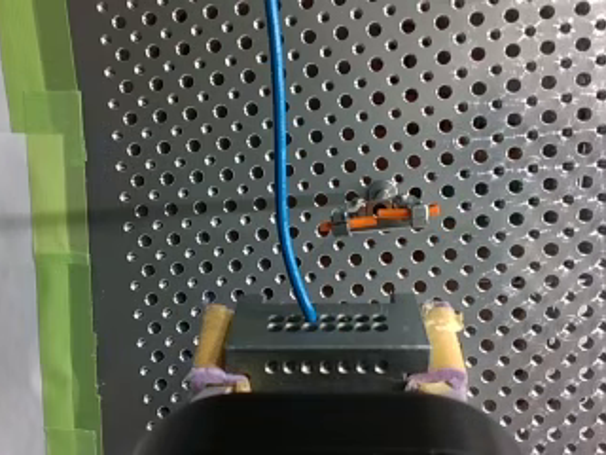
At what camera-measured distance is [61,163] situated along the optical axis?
373 millimetres

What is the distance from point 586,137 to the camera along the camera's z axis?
1.066 ft

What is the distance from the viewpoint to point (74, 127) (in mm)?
369

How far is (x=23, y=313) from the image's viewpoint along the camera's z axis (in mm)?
390

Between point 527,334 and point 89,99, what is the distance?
306mm

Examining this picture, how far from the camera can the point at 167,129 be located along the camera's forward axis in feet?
1.181

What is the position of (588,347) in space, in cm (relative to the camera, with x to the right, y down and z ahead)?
(17.0, 7.2, 33.5)

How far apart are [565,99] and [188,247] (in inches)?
9.53

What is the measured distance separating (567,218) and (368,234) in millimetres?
116

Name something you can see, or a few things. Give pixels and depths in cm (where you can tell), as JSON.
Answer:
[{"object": "orange-tipped clip", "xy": [381, 215], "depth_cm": 19.8}, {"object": "blue cable", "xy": [281, 143]}]

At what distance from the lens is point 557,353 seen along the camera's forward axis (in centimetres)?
33.8

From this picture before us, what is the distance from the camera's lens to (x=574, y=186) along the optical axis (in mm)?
329

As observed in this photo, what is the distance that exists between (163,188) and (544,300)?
24.4 cm

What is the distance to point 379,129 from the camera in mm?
344

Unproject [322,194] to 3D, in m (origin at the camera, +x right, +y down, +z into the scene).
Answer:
(0.012, -0.020, 0.352)
